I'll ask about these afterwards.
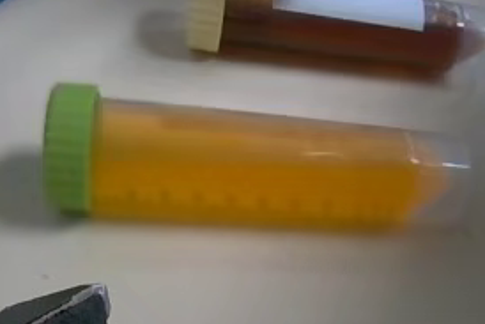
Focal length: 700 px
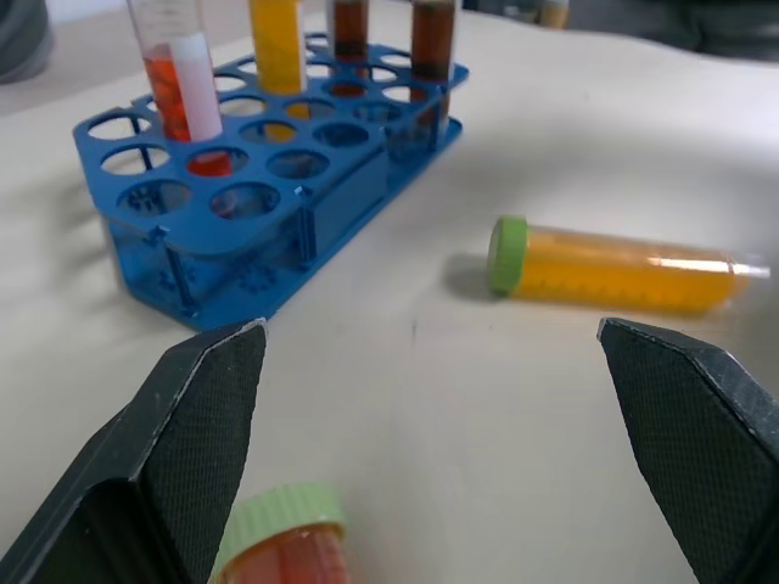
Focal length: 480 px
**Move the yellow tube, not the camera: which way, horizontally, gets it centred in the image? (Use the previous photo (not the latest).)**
right

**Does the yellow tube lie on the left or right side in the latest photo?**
right

